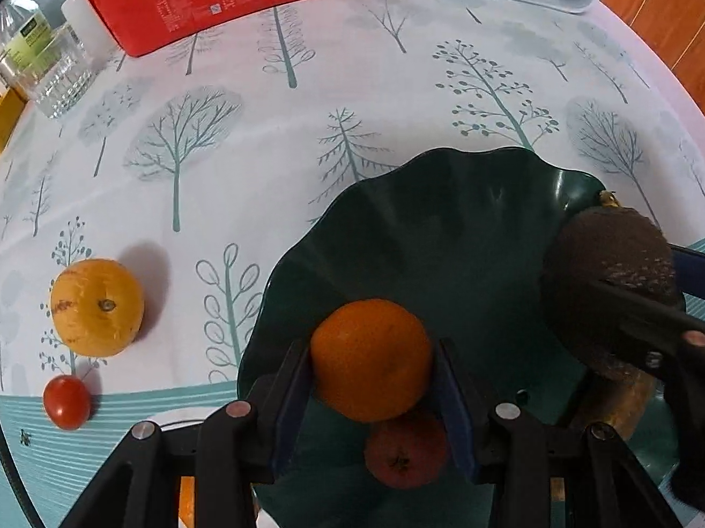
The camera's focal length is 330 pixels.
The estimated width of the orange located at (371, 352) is forty millimetres.
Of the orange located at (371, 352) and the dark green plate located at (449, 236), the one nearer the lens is the orange.
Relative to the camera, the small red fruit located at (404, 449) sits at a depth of one hundred six millimetres.
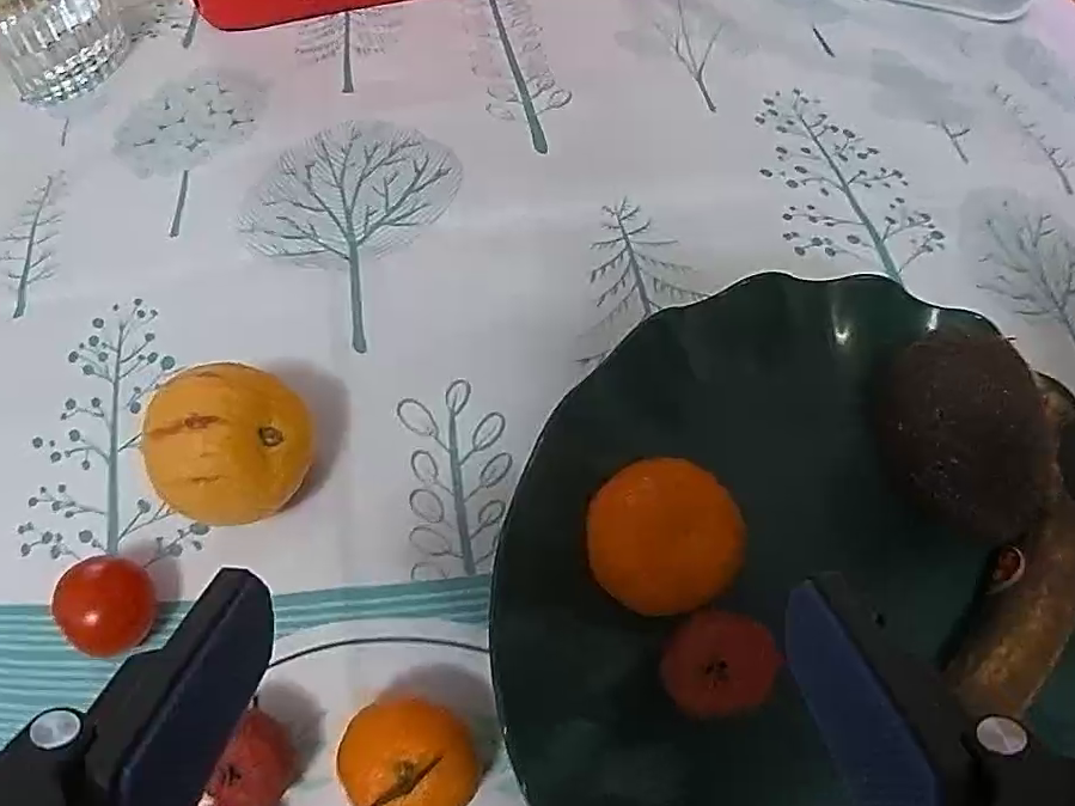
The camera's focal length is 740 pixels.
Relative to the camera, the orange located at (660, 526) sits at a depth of one hundred ninety-eight millimetres.
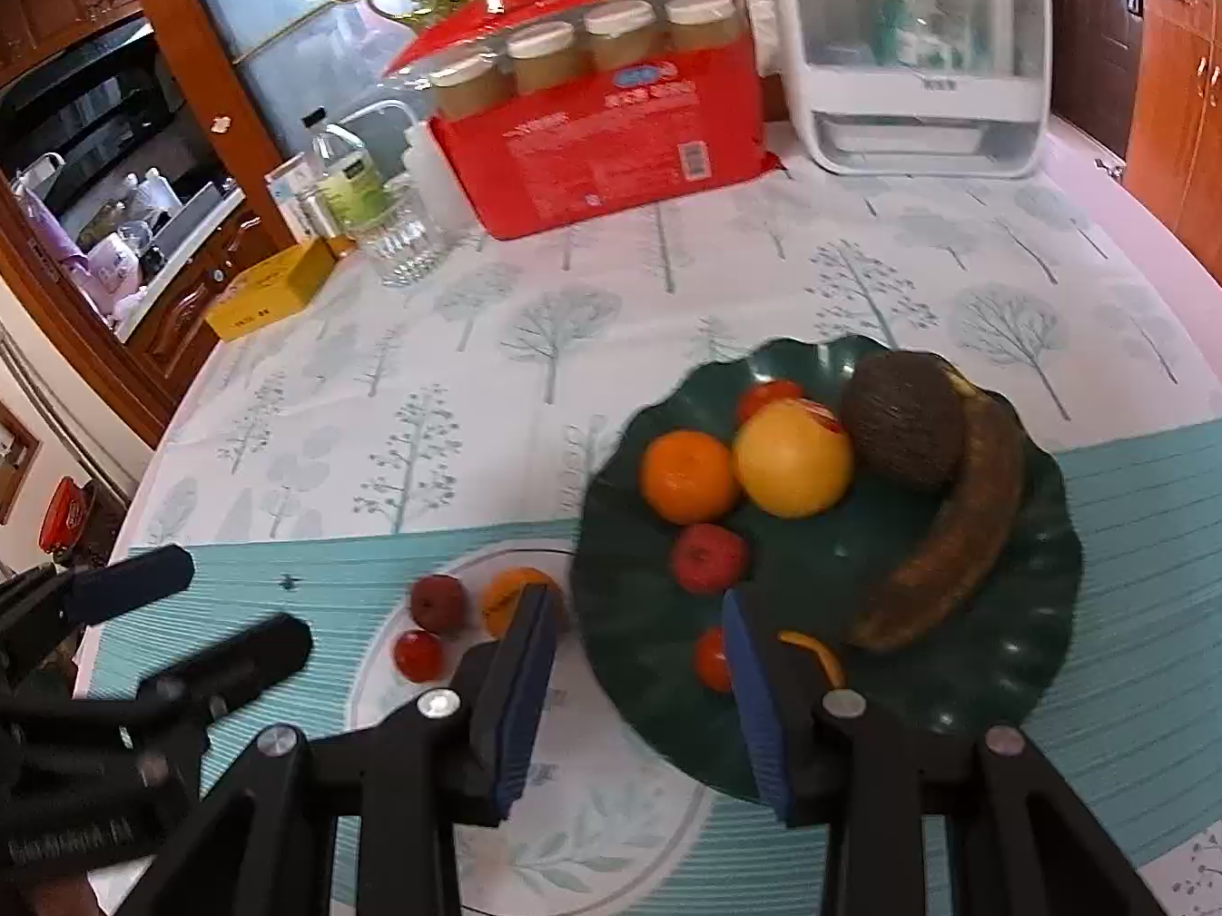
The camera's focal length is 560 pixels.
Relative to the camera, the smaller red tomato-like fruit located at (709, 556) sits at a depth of two hundred thirty-four millimetres.
